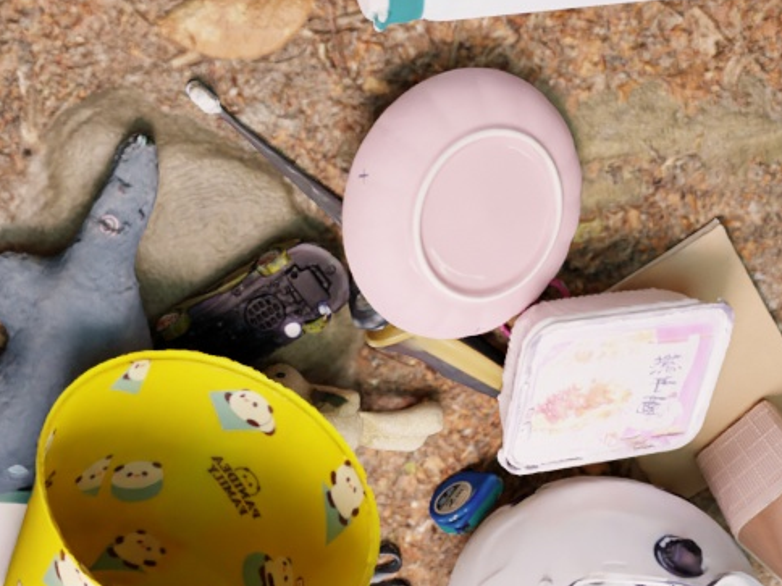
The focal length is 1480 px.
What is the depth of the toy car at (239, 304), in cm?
107.3
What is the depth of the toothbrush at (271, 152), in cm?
103.9
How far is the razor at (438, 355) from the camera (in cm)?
110.2
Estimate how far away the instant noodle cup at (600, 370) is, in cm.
109.7
